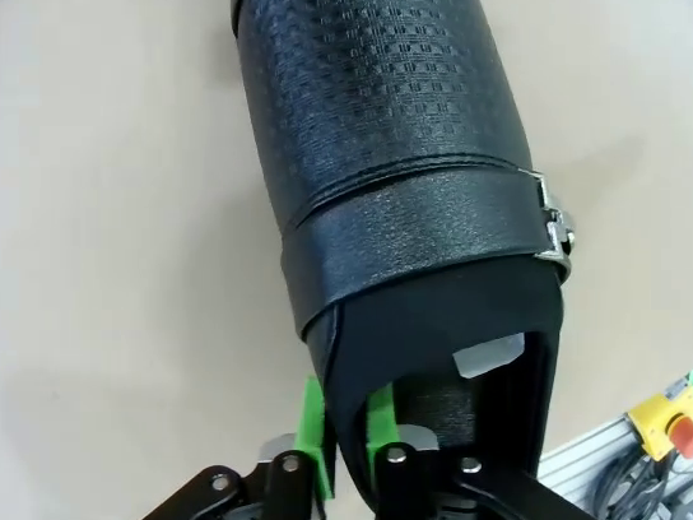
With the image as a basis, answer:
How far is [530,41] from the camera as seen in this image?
0.168 meters

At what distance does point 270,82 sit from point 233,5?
39mm

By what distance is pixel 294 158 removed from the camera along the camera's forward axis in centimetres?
11.1

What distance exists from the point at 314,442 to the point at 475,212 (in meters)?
0.067

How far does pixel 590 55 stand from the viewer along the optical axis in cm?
17.3

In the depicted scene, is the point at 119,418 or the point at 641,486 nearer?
the point at 119,418

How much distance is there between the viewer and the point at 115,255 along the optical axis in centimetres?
17.5

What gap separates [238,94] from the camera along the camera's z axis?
6.36 inches

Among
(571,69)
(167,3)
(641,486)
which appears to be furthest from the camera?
(641,486)

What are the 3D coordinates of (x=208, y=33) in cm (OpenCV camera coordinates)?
(-5.1, -8.4, 15.2)

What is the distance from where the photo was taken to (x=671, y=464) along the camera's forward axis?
46.7 centimetres

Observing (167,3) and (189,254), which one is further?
(189,254)

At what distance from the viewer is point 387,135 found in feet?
0.337

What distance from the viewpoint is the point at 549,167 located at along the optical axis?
0.618ft

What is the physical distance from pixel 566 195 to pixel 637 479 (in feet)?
1.593

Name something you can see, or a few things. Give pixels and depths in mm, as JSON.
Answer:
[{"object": "side buckle", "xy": [557, 233], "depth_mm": 108}]

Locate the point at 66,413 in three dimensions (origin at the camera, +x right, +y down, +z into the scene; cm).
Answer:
(-14.3, 7.7, 19.6)

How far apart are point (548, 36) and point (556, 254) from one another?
0.118 metres
